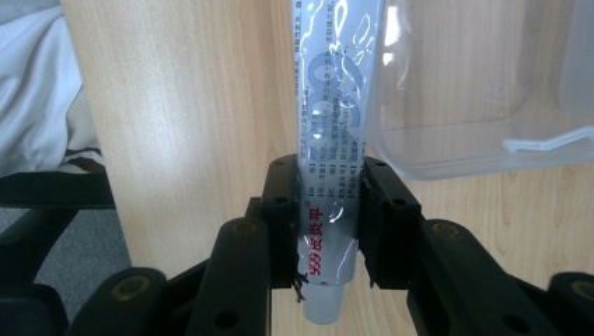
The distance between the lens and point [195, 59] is 219 mm.
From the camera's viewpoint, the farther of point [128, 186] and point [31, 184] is point [31, 184].
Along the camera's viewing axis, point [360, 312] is 309 mm out.
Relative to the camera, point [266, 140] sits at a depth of 243 mm.
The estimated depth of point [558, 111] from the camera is 271 mm.
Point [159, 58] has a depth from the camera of 215 mm.
